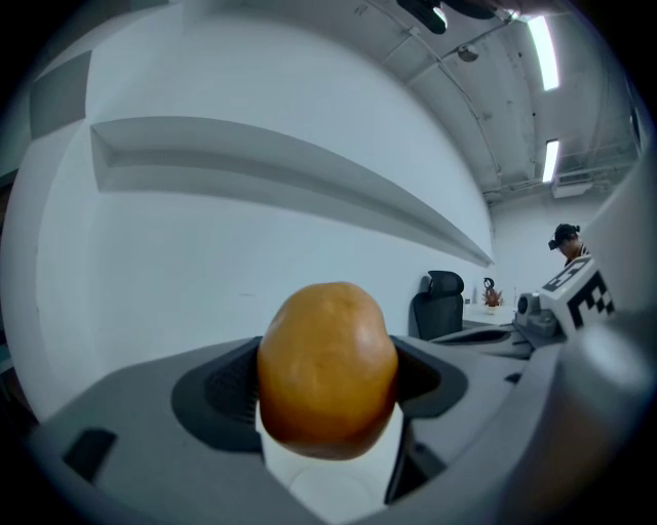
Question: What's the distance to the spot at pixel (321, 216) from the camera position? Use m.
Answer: 0.541 metres

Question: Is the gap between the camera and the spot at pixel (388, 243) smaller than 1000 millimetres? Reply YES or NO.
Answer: YES

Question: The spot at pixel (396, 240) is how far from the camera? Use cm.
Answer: 75.2 centimetres

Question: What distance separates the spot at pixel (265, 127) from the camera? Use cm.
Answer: 29.7 centimetres

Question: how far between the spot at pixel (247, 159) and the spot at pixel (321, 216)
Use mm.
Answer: 317 millimetres

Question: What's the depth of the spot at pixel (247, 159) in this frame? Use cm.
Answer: 41.1 centimetres

